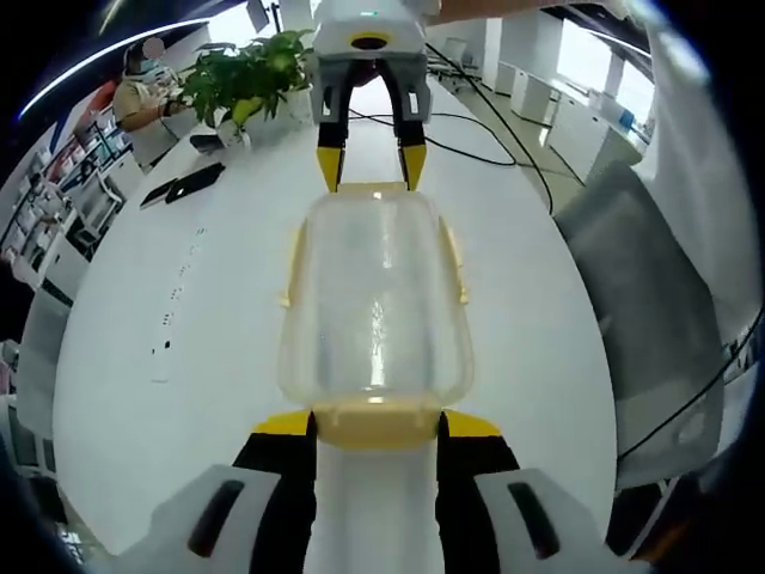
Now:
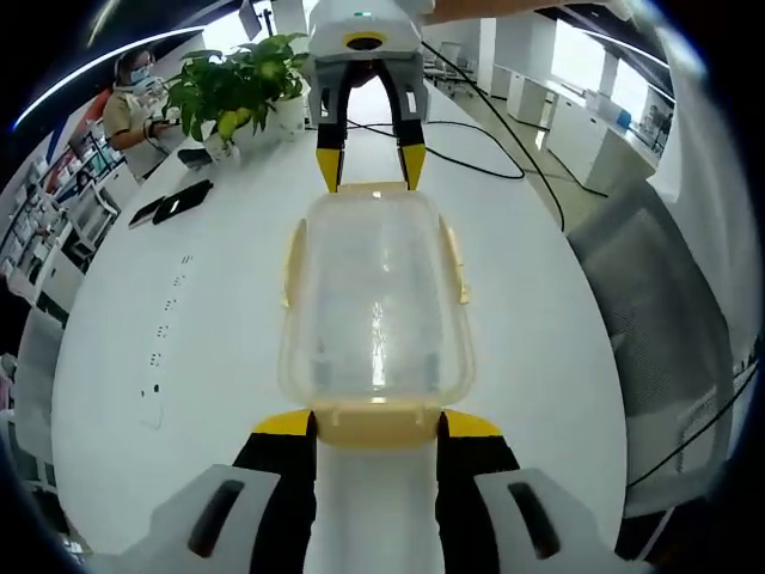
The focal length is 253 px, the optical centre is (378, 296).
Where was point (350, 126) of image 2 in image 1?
[354, 118]
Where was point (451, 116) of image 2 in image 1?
[454, 110]
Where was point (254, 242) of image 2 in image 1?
[265, 216]
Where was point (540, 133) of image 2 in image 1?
[544, 130]
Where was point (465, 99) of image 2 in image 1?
[468, 95]
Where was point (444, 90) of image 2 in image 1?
[448, 85]
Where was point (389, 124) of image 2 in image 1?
[391, 116]
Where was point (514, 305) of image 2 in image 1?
[501, 274]
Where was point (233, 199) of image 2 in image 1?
[245, 180]
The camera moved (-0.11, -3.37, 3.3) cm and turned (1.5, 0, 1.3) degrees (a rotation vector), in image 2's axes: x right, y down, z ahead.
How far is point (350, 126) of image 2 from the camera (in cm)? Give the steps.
Match in image 1: (354, 118)
Lens distortion: too large to triangulate
Depth by eye ~ 52.0 cm
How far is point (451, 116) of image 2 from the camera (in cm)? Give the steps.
Match in image 1: (454, 110)
Lens distortion: too large to triangulate
Depth by eye ~ 55.1 cm
